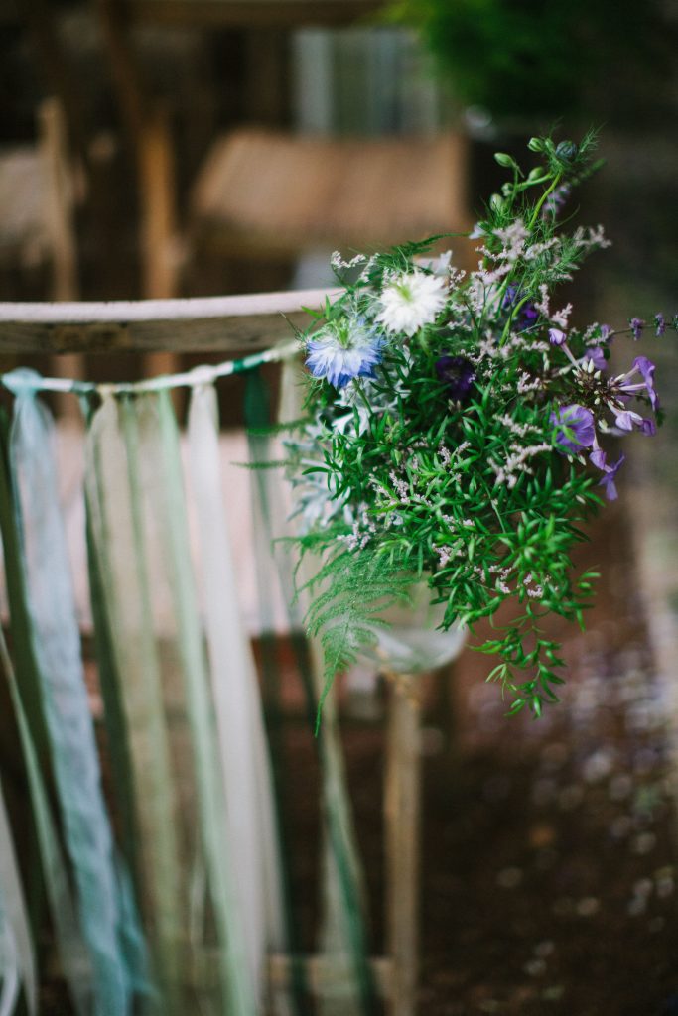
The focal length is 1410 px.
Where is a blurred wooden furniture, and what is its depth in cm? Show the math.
Location: (326, 193)
Opposite edges: (192, 201), (464, 185)
Apparent size = sqrt((464 - 192)**2 + (201 - 185)**2) = 272 px
Real size ~ 33.7 cm
Depth = focal length * real size / apparent size = 1410 * 33.7 / 272 = 174.7 cm
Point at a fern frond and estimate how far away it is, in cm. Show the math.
Location: (351, 606)
Opposite edges: (317, 728), (378, 554)
Apparent size = sqrt((378 - 317)**2 + (728 - 554)**2) = 184 px
Real size ~ 10.6 cm
Depth = focal length * real size / apparent size = 1410 * 10.6 / 184 = 81.2 cm
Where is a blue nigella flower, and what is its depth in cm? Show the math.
Location: (344, 351)
Opposite edges: (306, 365), (382, 337)
Apparent size = sqrt((382 - 306)**2 + (365 - 337)**2) = 81 px
Real size ~ 4.5 cm
Depth = focal length * real size / apparent size = 1410 * 4.5 / 81 = 78.3 cm
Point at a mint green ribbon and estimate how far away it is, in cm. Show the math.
Location: (200, 696)
Opposite edges: (154, 396), (245, 1011)
Apparent size = sqrt((245 - 154)**2 + (1011 - 396)**2) = 622 px
Real size ~ 43.0 cm
Depth = focal length * real size / apparent size = 1410 * 43.0 / 622 = 97.5 cm
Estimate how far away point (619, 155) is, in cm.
232.1
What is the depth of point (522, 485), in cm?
82.1
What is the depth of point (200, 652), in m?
0.96
